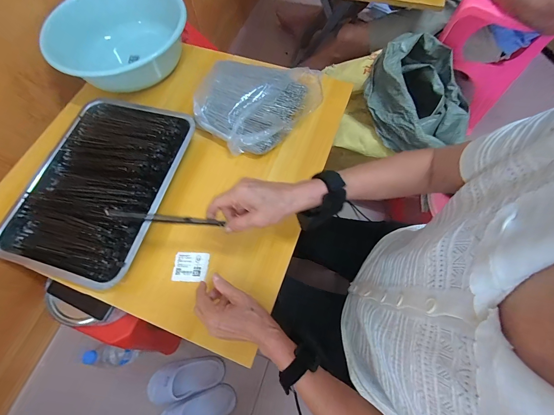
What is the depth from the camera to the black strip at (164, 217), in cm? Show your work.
Edges: (105, 213), (225, 224)
Physical span across the view ~ 16.5 cm
Apparent span = sqrt((225 - 105)**2 + (224 - 213)**2) = 121 px
Focal length ~ 270 px
Distance from the camera = focal length * physical span / apparent span = 270 * 16.5 / 121 = 36.8 cm
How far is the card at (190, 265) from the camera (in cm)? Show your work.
Edges: (173, 267), (208, 267)
Physical span across the view ~ 6.0 cm
Apparent span = 208 - 173 = 35 px
Distance from the camera = focal length * physical span / apparent span = 270 * 6.0 / 35 = 46.3 cm
